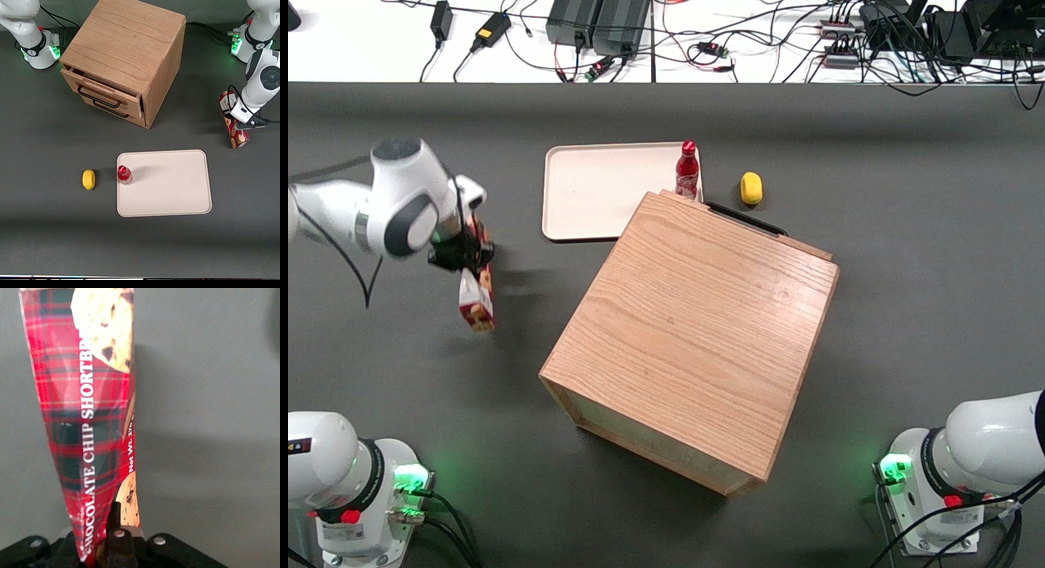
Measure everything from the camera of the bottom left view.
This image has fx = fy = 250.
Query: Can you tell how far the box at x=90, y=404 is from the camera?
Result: approximately 0.080 m
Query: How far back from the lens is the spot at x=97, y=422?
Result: approximately 0.083 m
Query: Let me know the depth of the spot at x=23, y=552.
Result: approximately 0.098 m
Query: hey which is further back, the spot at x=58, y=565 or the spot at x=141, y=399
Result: the spot at x=141, y=399
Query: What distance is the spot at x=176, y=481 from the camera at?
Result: approximately 0.227 m
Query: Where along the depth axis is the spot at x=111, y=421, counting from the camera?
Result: approximately 0.087 m
